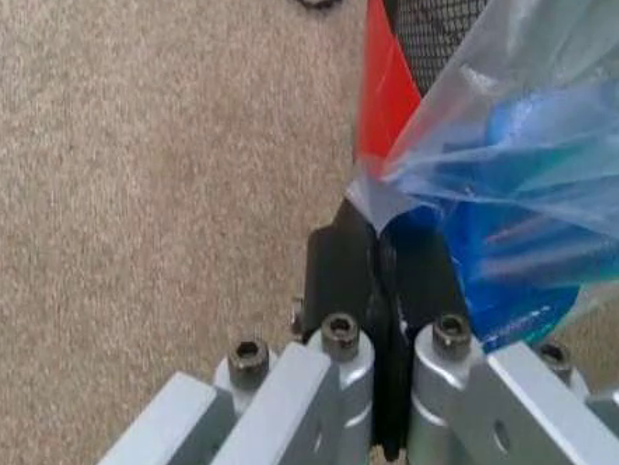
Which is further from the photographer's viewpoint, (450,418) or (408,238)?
(408,238)

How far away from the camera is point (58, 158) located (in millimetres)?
348

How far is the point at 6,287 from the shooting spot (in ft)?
1.05

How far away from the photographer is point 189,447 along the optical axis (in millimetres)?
74

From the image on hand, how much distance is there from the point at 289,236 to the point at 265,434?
27.6 centimetres

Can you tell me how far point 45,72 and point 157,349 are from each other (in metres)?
0.20

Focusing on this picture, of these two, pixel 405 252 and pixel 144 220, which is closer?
pixel 405 252

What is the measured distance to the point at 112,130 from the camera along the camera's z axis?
0.36 m

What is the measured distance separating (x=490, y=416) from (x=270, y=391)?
0.04 m

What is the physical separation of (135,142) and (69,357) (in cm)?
12.6

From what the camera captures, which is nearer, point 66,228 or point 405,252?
point 405,252

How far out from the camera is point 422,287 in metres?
0.10

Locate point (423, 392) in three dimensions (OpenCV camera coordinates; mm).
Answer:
(23, 24, 89)

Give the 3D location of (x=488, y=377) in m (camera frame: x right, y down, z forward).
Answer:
(0.031, 0.018, 0.076)

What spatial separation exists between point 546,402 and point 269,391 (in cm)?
4.3

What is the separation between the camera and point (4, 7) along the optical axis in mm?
379

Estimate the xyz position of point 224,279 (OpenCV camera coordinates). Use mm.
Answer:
(-60, 25, 332)

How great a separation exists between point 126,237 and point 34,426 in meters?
0.11

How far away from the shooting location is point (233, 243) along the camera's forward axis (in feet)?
1.11

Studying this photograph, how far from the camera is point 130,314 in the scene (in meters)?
0.32

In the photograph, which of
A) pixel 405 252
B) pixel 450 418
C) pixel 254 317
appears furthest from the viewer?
pixel 254 317

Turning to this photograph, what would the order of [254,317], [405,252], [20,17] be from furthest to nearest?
[20,17], [254,317], [405,252]

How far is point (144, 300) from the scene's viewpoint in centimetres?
32.5
